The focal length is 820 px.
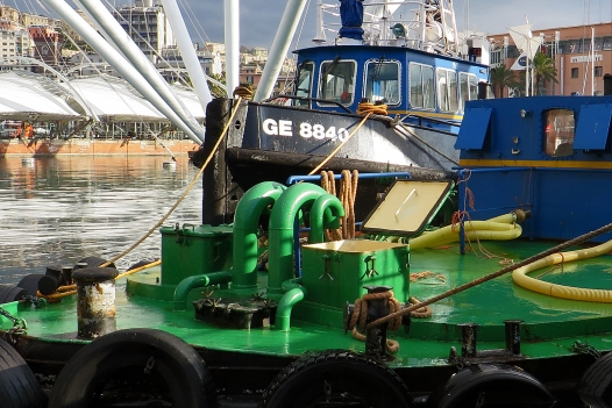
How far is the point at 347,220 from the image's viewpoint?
31.9 feet

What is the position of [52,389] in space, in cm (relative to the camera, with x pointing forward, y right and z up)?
(685, -208, -153)

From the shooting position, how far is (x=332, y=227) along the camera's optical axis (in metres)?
8.18

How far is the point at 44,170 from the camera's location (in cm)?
5107

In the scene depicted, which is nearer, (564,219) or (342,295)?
(342,295)

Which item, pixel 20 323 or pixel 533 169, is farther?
pixel 533 169

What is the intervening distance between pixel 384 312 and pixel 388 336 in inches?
22.5

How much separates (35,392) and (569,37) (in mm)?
66703

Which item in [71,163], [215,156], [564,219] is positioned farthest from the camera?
[71,163]

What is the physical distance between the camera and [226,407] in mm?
6736

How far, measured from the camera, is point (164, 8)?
20.2 metres

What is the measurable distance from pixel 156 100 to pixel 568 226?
1113 centimetres

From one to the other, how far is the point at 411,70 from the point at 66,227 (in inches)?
404

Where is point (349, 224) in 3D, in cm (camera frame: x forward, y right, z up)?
(964, 51, -25)

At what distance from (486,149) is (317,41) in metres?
8.66

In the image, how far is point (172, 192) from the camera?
118ft

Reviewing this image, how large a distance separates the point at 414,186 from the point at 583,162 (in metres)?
2.70

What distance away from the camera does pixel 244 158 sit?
1434 cm

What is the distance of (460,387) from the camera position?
20.8ft

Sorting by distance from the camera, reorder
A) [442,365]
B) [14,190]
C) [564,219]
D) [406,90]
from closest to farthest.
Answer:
[442,365] < [564,219] < [406,90] < [14,190]

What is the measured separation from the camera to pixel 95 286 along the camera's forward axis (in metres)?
7.08

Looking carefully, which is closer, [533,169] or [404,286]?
[404,286]

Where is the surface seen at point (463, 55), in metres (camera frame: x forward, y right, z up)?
(20.84, 4.00, 3.78)
